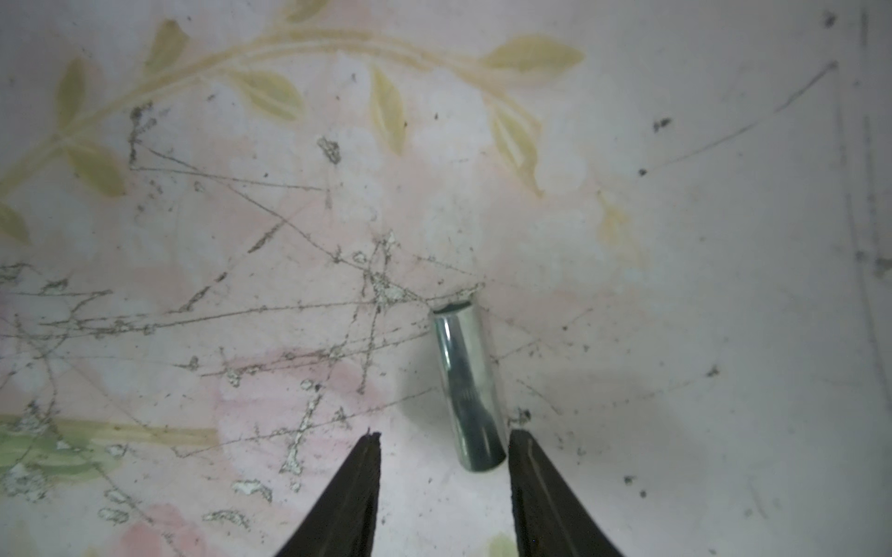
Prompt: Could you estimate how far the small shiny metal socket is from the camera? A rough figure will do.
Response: It's roughly 10 cm from the lens.

